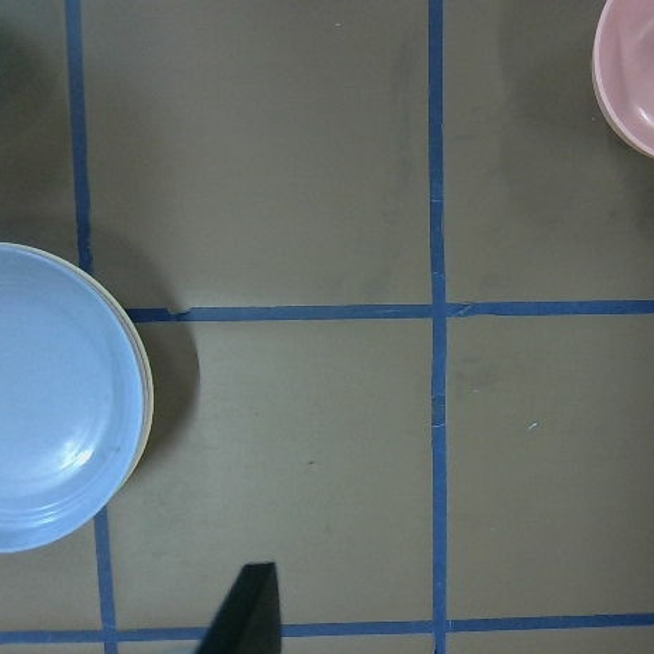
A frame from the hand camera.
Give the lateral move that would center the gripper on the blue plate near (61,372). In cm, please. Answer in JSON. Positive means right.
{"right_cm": -27}

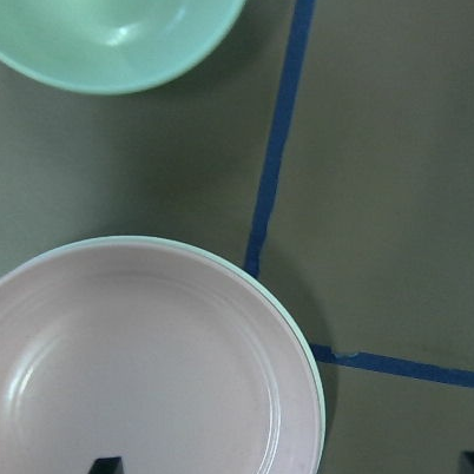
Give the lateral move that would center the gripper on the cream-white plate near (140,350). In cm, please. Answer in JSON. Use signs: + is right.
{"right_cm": -7}

